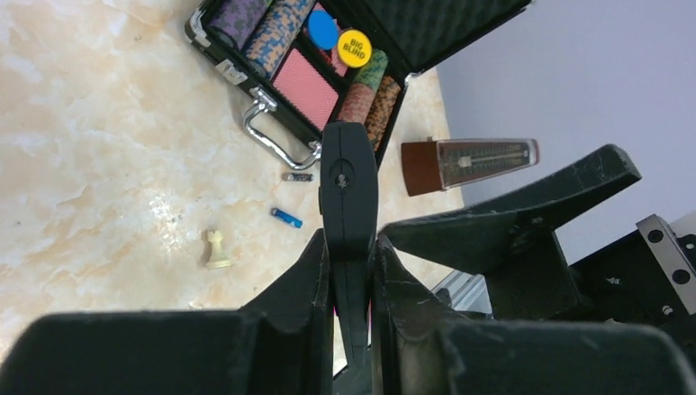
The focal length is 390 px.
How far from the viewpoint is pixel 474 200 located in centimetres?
85.3

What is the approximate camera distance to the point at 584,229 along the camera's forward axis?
0.73 m

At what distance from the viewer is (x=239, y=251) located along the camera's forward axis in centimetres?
42.9

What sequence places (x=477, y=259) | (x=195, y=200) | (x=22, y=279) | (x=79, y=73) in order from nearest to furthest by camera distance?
(x=477, y=259), (x=22, y=279), (x=79, y=73), (x=195, y=200)

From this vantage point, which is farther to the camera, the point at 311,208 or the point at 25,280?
the point at 311,208

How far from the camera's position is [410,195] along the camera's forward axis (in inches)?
26.32

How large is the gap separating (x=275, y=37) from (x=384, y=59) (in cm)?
19.4

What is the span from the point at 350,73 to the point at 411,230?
1.319ft

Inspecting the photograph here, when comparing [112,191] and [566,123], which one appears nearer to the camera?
[112,191]

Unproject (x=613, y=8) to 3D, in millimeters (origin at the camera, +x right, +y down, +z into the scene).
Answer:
(426, -302, 608)

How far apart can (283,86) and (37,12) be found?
228mm

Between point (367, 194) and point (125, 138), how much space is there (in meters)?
0.33

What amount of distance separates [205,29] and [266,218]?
0.687 ft

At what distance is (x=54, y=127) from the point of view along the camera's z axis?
12.35 inches

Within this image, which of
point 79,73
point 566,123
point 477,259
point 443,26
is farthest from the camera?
point 566,123

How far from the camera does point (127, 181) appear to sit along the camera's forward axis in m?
0.35

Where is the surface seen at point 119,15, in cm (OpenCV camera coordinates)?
(-21.0, -16.6, 35.3)

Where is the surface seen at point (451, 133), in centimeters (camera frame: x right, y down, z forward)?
(22.7, -13.9, 84.8)

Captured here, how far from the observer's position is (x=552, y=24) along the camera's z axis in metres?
0.67

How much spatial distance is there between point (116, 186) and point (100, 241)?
0.05 meters

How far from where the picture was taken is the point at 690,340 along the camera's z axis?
0.14 m

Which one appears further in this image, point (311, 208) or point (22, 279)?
point (311, 208)

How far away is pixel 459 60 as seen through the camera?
0.79m
